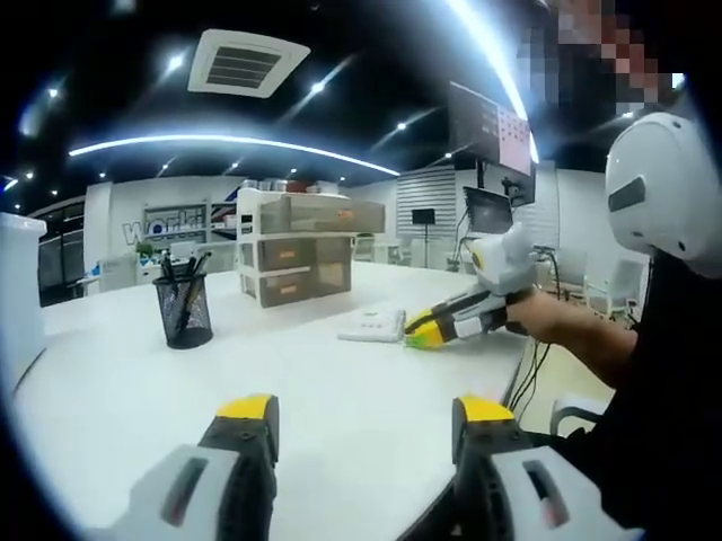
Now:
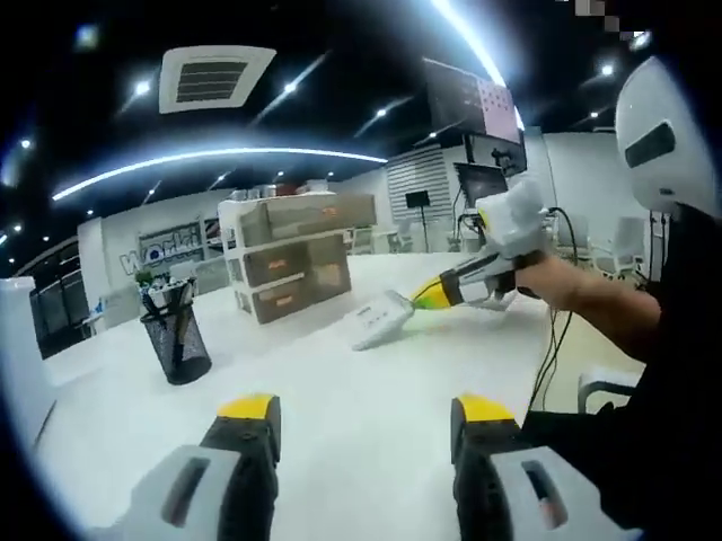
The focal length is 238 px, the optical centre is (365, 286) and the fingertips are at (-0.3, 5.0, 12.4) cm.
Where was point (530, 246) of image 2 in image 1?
[521, 284]
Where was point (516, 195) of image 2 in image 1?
[512, 238]
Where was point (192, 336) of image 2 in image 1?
[198, 306]
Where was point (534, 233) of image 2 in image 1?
[526, 274]
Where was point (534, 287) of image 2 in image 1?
[523, 321]
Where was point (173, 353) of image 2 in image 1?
[179, 319]
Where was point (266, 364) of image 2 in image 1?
[267, 345]
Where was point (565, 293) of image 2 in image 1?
[549, 325]
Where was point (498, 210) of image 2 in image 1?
[493, 251]
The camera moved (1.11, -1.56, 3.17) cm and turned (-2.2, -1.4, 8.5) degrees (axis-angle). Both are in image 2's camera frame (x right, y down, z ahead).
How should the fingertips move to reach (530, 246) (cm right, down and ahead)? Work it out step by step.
Match in image 1: (521, 284)
Lens distortion: too large to triangulate
Depth ≈ 20.8 cm
Right of the camera ≈ 17.7 cm
Down from the camera ≈ -4.3 cm
Offset = (right, down, depth) - fingertips = (17.7, -4.3, 20.8) - (-0.3, 5.0, 12.4) = (18.0, -9.3, 8.4) cm
Would the fingertips close on that exact spot? no
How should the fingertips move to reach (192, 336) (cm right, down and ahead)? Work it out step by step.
Match in image 1: (198, 306)
Lens distortion: too large to triangulate
Depth ≈ 25.3 cm
Right of the camera ≈ -23.3 cm
Down from the camera ≈ 6.8 cm
Offset = (right, down, depth) - fingertips = (-23.3, 6.8, 25.3) - (-0.3, 5.0, 12.4) = (-23.0, 1.8, 12.9) cm
Would the fingertips close on that exact spot? no
